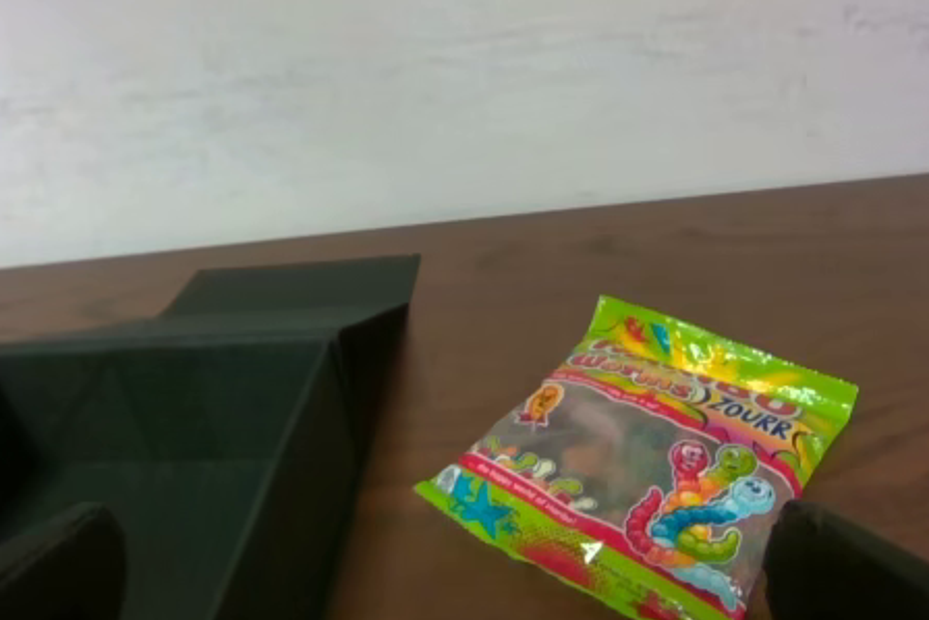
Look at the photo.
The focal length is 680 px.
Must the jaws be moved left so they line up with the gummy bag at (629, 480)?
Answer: No.
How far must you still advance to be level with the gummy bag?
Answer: Around 0.161 meters.
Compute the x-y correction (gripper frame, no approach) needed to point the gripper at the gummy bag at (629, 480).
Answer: 0.082 meters right, 0.116 meters down.
